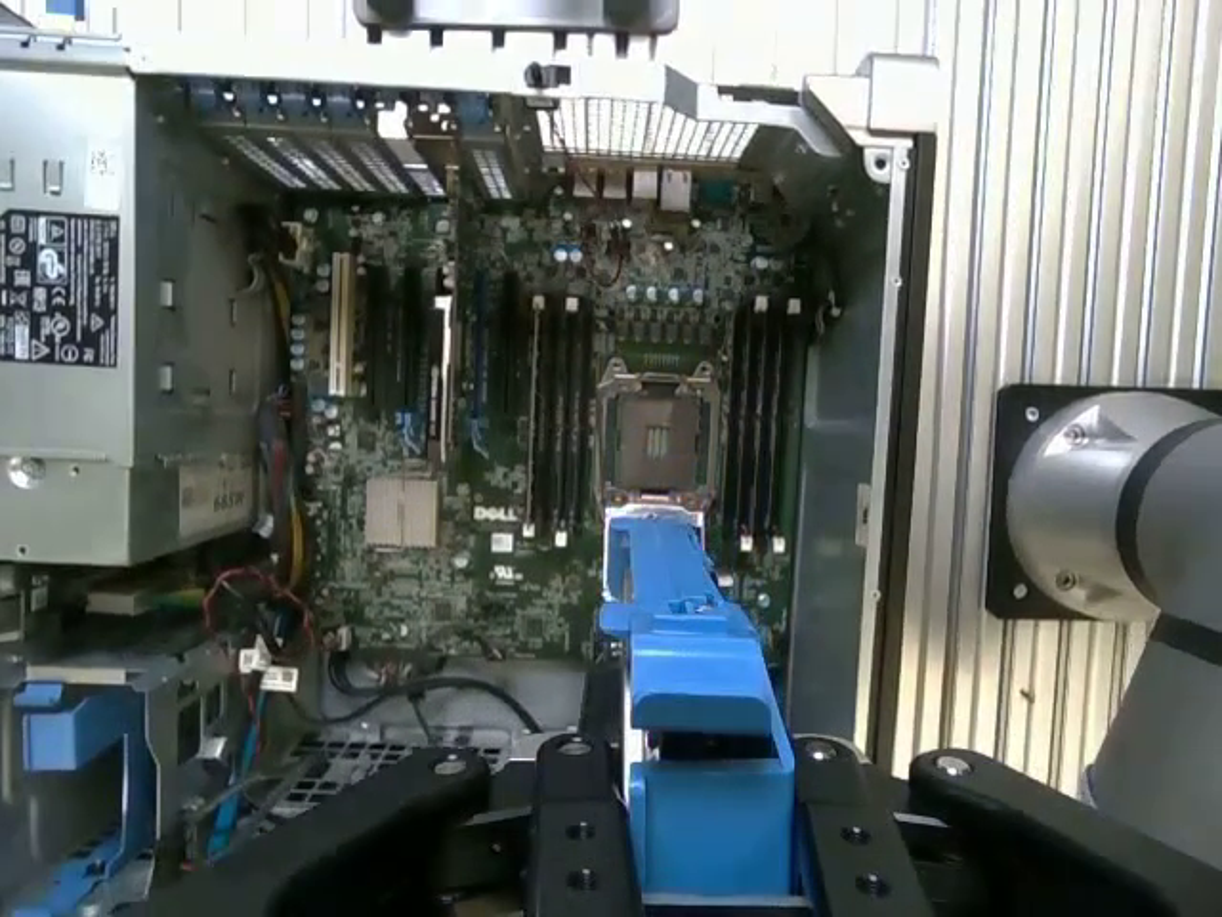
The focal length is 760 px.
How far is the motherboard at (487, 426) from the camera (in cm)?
48.3
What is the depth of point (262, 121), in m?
0.35
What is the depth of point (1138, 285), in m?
0.51
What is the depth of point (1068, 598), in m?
0.51
